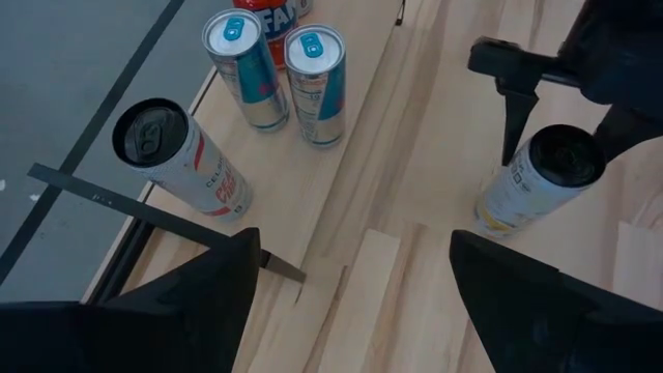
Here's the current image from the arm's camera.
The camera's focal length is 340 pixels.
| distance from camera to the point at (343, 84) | 11.8 inches |
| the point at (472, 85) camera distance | 18.1 inches |
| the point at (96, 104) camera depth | 59.3 inches |
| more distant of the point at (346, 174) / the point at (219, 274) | the point at (346, 174) |
